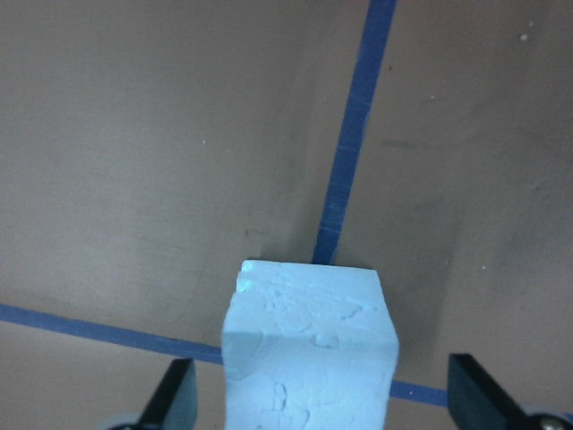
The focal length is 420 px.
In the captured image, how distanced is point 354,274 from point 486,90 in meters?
0.09

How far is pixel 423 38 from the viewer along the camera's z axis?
0.16 meters

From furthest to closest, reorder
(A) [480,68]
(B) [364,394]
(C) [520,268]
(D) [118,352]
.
(D) [118,352] → (C) [520,268] → (A) [480,68] → (B) [364,394]

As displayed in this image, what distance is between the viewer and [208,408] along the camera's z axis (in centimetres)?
21.9

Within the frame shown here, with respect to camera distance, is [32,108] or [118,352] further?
[118,352]

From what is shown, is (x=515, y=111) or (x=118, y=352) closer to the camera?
(x=515, y=111)

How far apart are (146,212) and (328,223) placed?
82mm

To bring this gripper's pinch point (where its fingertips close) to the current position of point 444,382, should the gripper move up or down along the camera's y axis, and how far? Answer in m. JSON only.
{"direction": "down", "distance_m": 0.025}

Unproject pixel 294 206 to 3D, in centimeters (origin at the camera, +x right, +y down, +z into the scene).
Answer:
(0.3, -0.4, 18.4)

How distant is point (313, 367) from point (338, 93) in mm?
105

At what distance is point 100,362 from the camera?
0.21 meters

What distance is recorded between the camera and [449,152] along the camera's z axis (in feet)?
0.57

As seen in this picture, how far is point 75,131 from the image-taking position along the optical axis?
179 millimetres

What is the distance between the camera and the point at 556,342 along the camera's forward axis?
0.642 feet

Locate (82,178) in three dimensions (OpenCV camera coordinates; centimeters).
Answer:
(-9.2, -1.6, 18.5)

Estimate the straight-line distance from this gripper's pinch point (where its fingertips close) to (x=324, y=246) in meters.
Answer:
0.05

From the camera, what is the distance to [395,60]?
0.536ft

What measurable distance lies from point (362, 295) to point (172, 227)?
0.09 meters

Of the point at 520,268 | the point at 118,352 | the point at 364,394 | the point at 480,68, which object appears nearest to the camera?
the point at 364,394

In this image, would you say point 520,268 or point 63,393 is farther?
point 63,393

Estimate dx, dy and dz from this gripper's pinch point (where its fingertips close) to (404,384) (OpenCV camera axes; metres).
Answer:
(0.046, 0.027, 0.048)

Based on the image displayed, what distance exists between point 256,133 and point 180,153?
0.03m

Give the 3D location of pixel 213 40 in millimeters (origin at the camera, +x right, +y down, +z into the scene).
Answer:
(-30, -69, 165)

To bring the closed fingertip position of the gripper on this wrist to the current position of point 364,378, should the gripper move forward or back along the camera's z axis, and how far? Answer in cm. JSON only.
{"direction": "back", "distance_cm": 2.1}

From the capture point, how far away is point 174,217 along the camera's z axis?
7.42 inches

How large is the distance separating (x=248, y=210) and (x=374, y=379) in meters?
0.09

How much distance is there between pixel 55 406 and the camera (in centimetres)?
22.5
